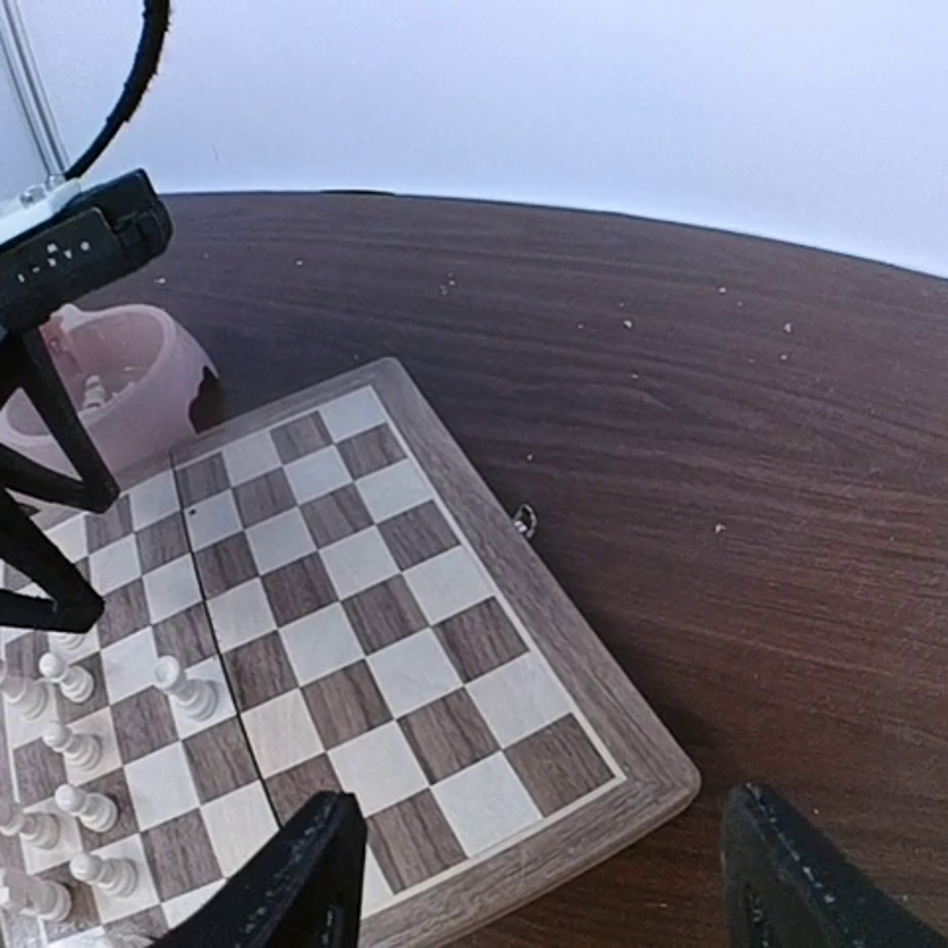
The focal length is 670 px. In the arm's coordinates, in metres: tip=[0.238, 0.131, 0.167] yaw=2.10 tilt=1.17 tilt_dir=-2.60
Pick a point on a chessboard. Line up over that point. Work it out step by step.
Chessboard: at (318, 553)
Where the gripper would land: (562, 916)
Offset right in the image: about -0.105 m
Offset up in the image: about 0.149 m
Image right, in the arm's axes = (cos(yaw), sin(yaw)) = (cos(2.10), sin(2.10)) = (-0.505, 0.863)
Image up, in the arm's axes = (-sin(yaw), cos(yaw)) = (-0.863, -0.505)
Move = offset right * image right + offset up * image up = -0.105 * (-0.505, 0.863) + 0.149 * (-0.863, -0.505) = (-0.076, -0.166) m
Target = tip + move = (0.238, 0.131) + (-0.076, -0.166) = (0.162, -0.035) m
Length of the move = sqrt((-0.076)^2 + (-0.166)^2) = 0.183 m
Lined up already (within 0.02 m)? 0.183 >= 0.02, so no
